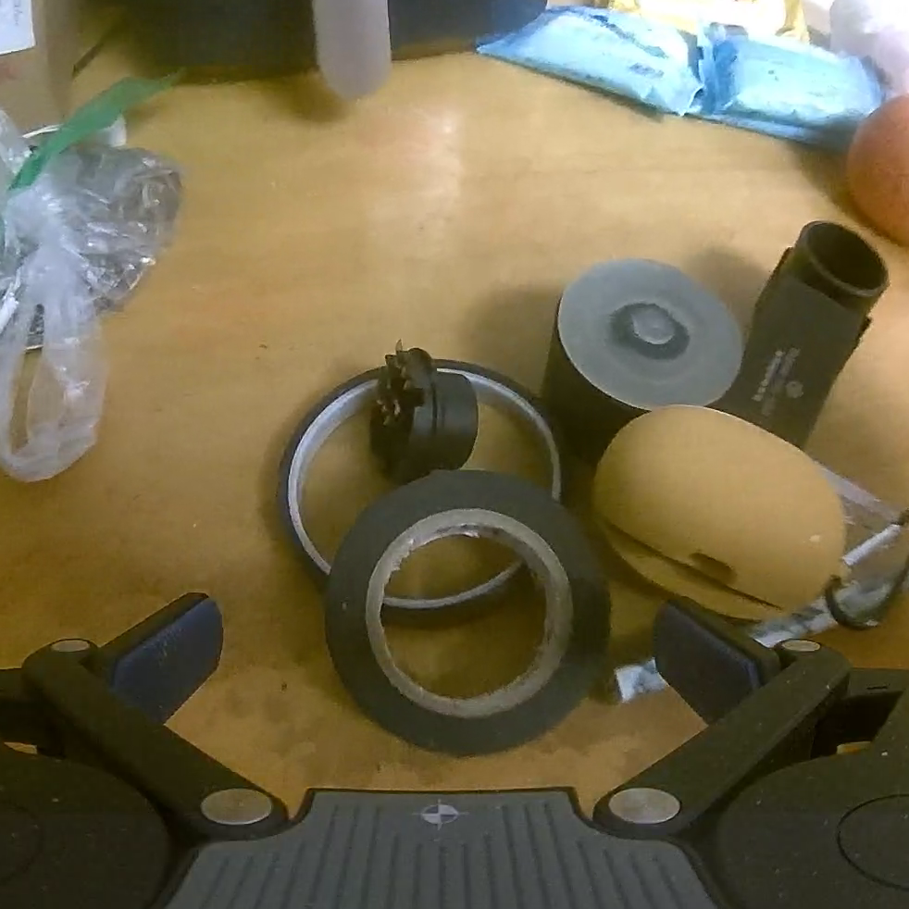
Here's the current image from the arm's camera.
The width across the black tape roll at (498, 506) works out to 7 cm.
A string stretched from the tan oval case at (724, 515) to the black tape roll at (498, 506) would measure 6 cm.
The distance from the camera to the black tape roll at (498, 506) is 18 cm.
The camera is separated from the tan oval case by 15 cm.
